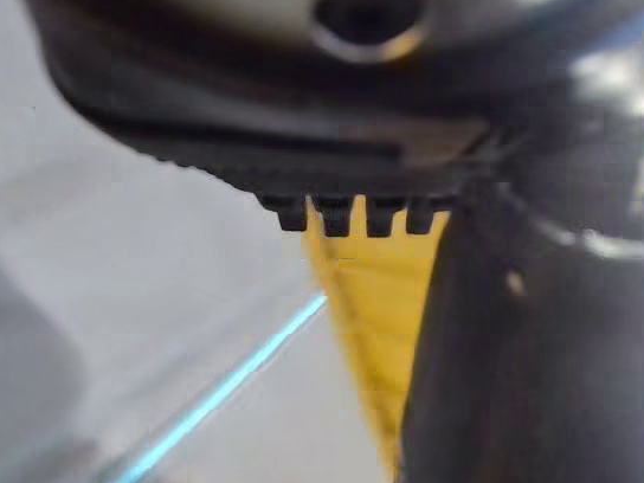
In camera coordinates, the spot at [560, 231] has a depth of 1.7 in.
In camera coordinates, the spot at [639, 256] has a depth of 1.5 in.
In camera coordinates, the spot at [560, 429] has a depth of 1.6 in.
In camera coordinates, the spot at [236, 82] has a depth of 2.1 in.
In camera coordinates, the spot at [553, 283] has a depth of 1.7 in.
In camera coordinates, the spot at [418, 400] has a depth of 2.3 in.
